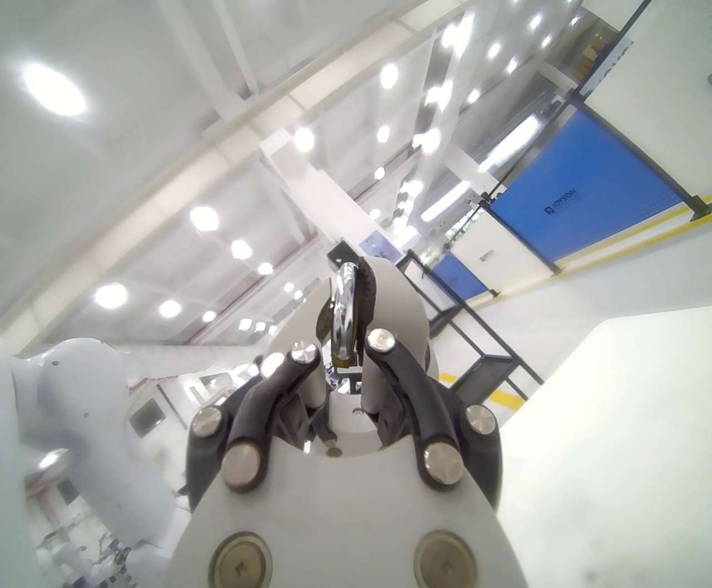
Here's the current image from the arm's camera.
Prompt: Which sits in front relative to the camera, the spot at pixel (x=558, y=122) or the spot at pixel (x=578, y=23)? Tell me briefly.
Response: The spot at pixel (x=558, y=122), I think.

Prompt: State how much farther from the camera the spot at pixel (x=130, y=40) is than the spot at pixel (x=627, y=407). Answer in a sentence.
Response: It's 1.58 m farther away.

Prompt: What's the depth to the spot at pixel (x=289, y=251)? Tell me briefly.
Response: About 5.59 m.

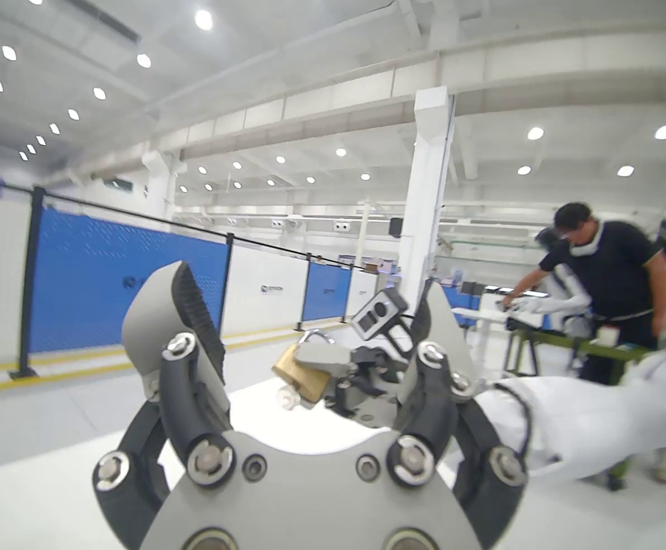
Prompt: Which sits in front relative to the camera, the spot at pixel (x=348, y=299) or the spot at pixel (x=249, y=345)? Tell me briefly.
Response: The spot at pixel (x=249, y=345), I think.

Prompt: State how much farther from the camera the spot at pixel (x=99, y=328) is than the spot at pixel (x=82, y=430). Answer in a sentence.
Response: It's 0.61 m farther away.

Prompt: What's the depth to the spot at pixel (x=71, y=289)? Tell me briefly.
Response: About 1.56 m.

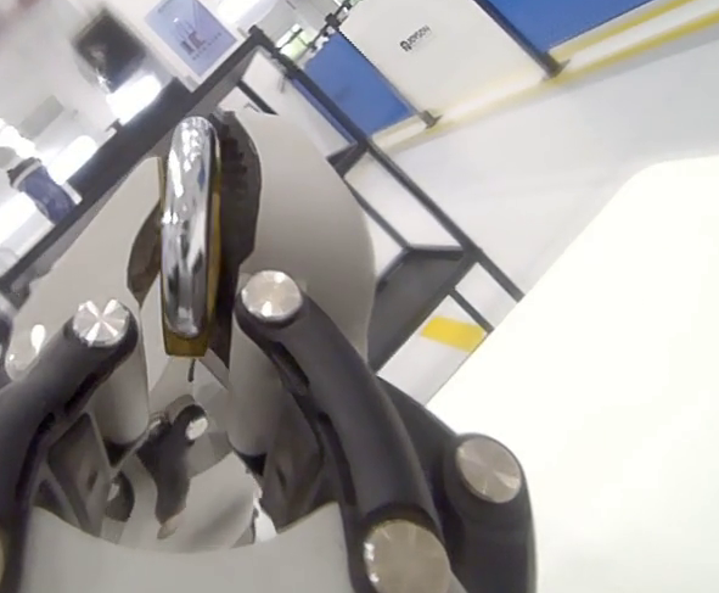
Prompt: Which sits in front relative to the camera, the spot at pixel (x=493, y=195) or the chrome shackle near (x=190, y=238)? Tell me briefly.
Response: The chrome shackle near (x=190, y=238), I think.

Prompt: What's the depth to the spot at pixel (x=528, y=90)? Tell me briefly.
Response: About 3.24 m.

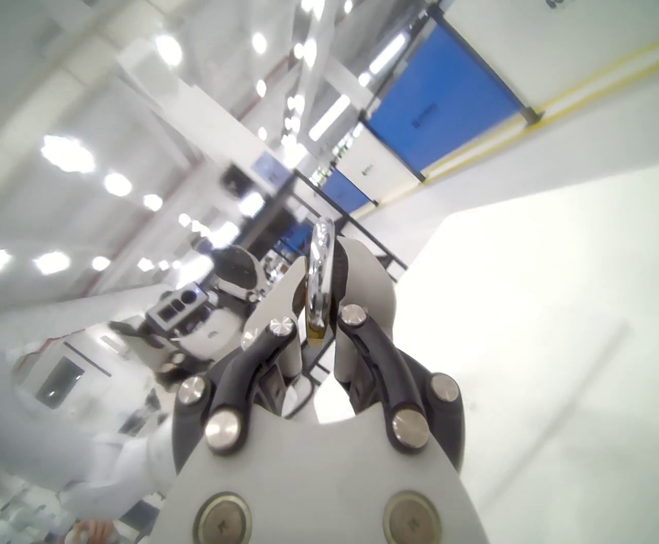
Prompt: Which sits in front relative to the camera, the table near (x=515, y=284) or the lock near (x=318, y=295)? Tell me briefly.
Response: The lock, I think.

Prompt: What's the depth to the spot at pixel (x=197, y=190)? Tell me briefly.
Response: About 5.01 m.

